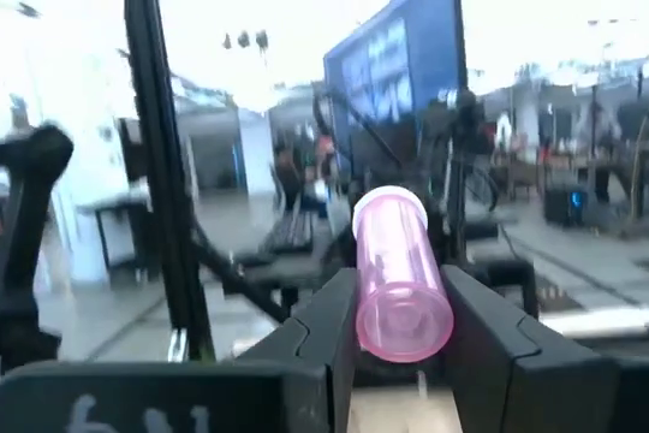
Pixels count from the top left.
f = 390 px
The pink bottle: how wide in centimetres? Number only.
2.1
